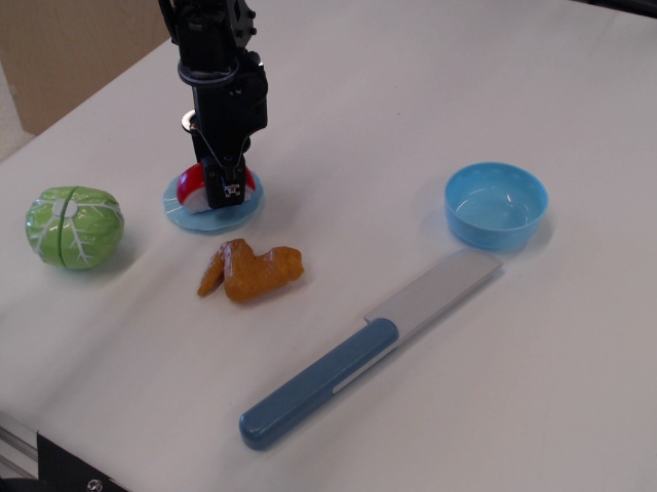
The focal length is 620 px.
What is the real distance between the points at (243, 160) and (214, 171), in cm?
2.2
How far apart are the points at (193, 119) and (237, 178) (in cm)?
6.2
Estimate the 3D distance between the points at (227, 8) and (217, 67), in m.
0.042
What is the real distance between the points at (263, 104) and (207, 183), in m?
0.069
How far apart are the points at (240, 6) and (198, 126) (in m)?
0.092
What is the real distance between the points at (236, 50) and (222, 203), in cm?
12.2
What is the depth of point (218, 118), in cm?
42.6
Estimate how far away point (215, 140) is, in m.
0.429
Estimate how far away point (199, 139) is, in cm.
47.5
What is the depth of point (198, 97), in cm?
41.1
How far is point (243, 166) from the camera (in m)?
0.441
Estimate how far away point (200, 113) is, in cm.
42.0
